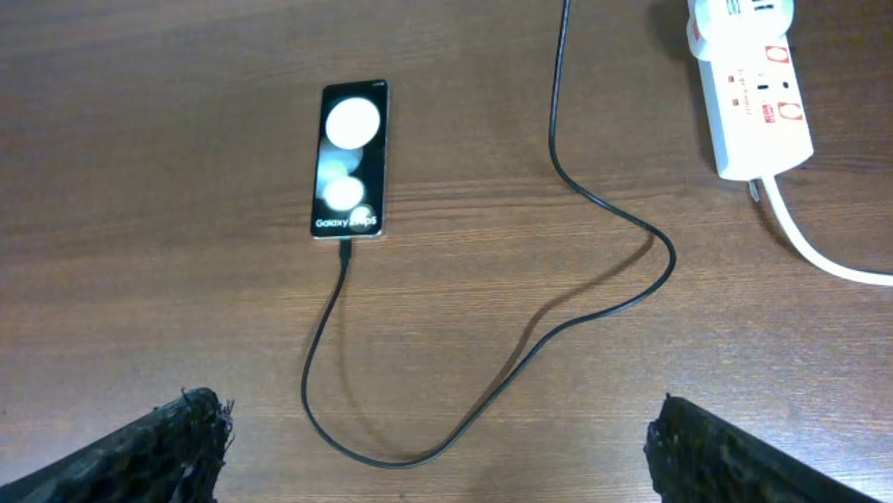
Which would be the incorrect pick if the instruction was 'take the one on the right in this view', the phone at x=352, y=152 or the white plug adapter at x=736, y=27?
the phone

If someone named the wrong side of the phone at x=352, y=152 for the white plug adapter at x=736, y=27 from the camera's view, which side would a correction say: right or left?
right

